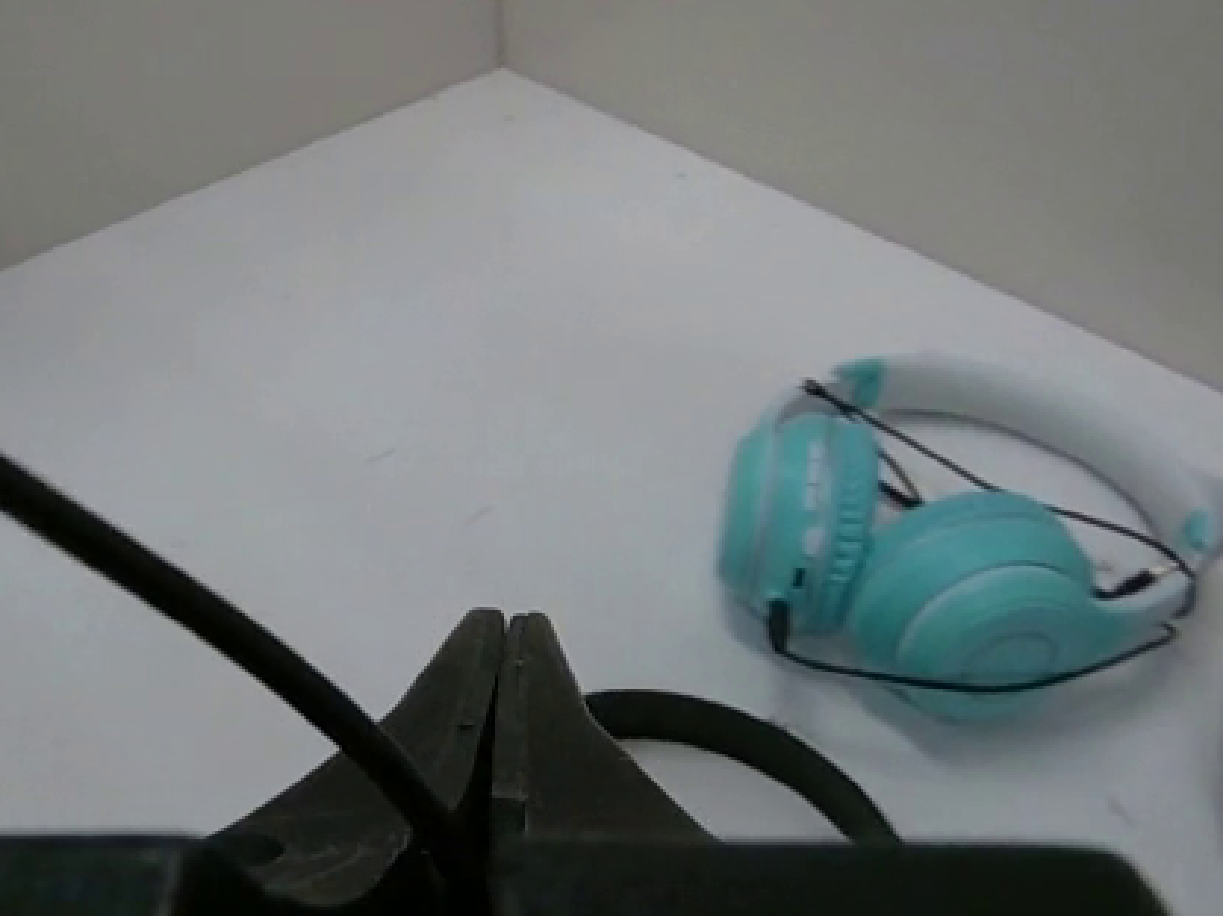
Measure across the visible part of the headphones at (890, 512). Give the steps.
Actual span: about 16.9 cm
Edge pixels: (734, 453), (1175, 620)
Span in pixels = sqrt((1175 - 734)^2 + (620 - 453)^2) = 472 px
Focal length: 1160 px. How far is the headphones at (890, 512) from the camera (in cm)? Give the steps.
Depth = focal length * actual span / span in pixels = 1160 * 16.9 / 472 = 41.5 cm
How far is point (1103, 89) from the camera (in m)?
0.527
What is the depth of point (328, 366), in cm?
60.3
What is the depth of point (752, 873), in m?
0.033
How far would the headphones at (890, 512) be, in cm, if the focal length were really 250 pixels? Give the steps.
Depth = focal length * actual span / span in pixels = 250 * 16.9 / 472 = 9.0 cm
